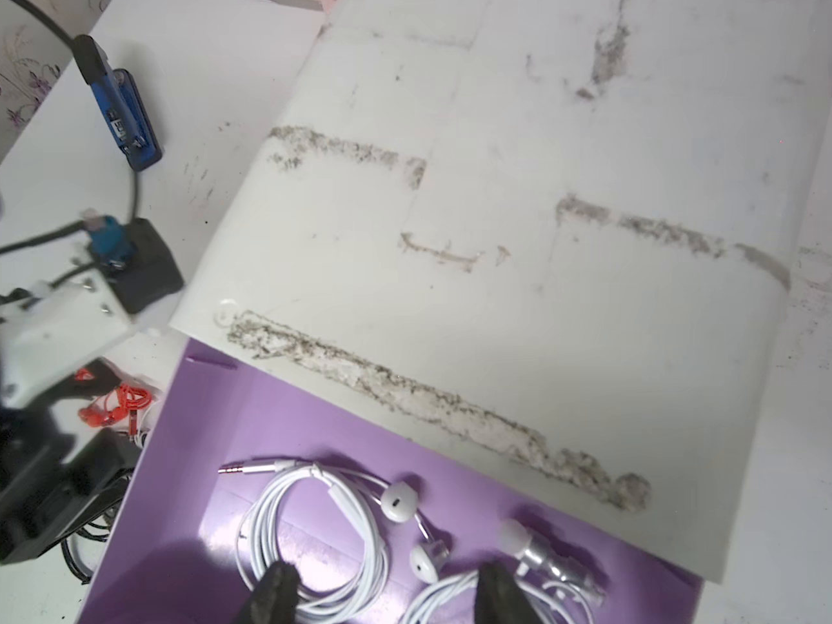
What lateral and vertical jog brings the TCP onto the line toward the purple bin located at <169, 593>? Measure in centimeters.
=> left by 9.7 cm, down by 10.0 cm
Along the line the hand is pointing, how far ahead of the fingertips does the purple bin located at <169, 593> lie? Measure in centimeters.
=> approximately 6.6 cm
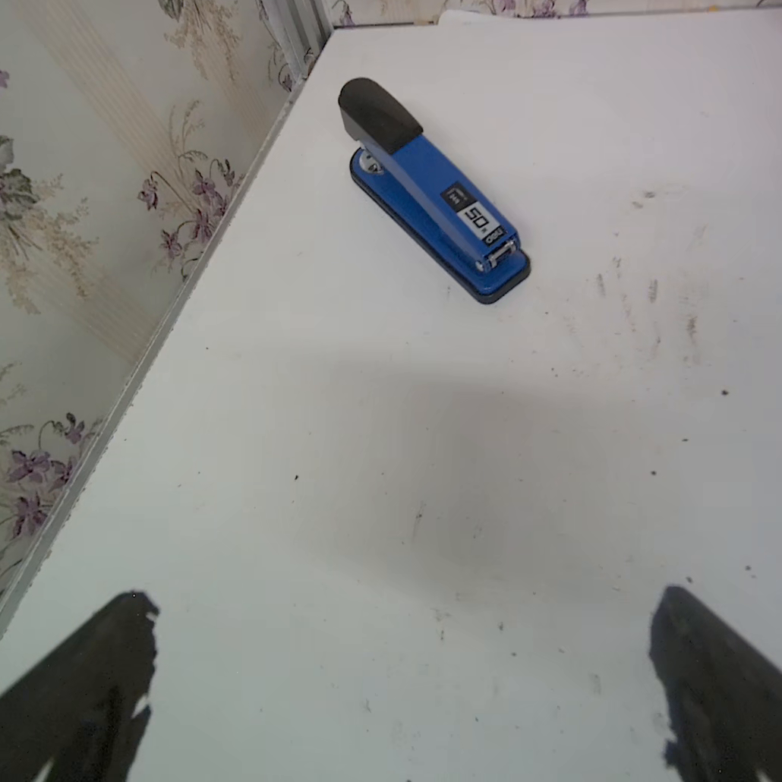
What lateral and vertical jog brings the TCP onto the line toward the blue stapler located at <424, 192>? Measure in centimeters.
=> right by 1.1 cm, up by 2.3 cm
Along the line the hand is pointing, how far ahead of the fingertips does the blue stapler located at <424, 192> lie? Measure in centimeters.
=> approximately 21.0 cm
